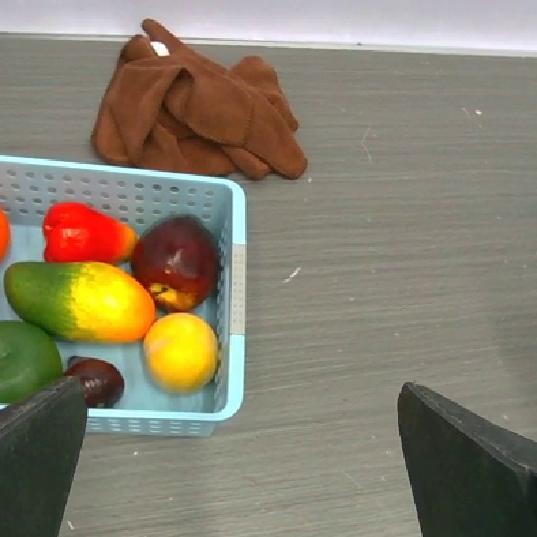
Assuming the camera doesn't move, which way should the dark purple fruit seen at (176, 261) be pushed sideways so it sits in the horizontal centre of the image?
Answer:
right
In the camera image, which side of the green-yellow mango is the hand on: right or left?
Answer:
right
